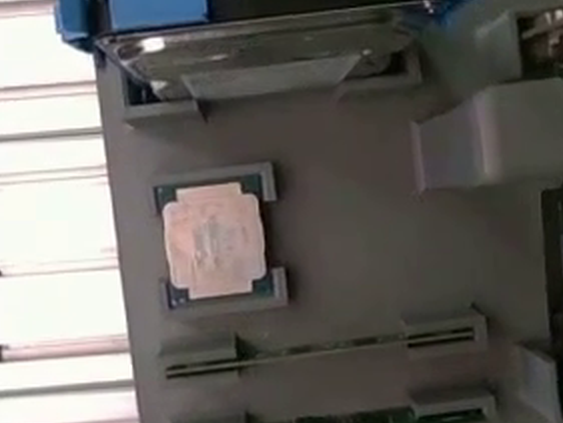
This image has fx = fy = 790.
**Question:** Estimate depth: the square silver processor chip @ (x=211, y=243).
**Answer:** Close to 34.3 centimetres.

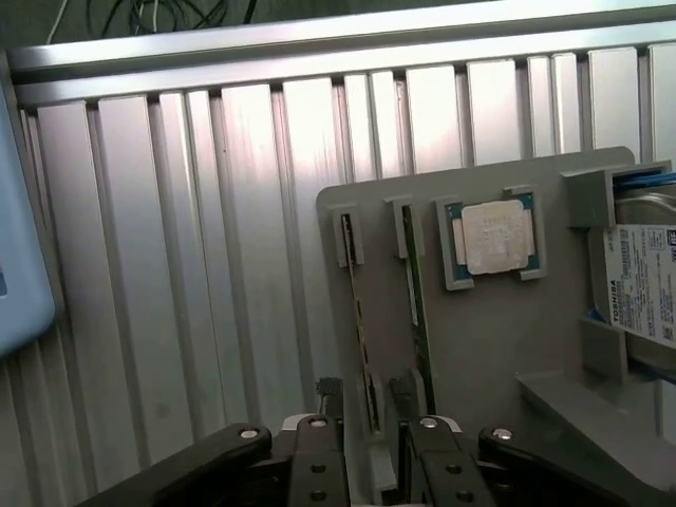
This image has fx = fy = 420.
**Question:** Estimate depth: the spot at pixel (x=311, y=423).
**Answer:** Close to 10.8 centimetres.

